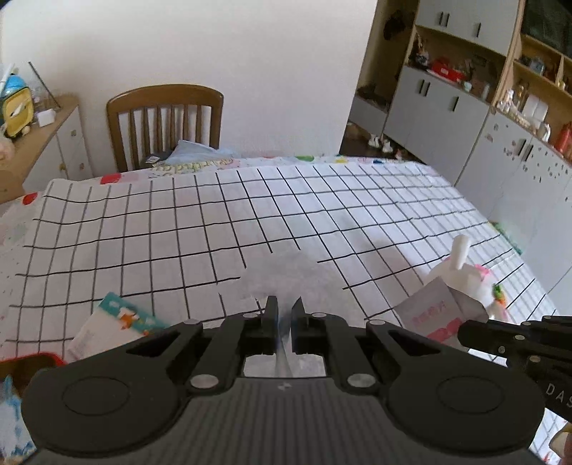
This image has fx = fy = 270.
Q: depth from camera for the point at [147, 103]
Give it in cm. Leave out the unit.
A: 78.5
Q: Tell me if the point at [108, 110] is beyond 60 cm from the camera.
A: Yes
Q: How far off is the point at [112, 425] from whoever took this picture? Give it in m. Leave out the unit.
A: 0.037
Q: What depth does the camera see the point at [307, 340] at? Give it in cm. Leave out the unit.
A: 9.7
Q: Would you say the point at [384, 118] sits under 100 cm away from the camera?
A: No
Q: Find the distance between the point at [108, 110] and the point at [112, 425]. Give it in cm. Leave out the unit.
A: 104.1
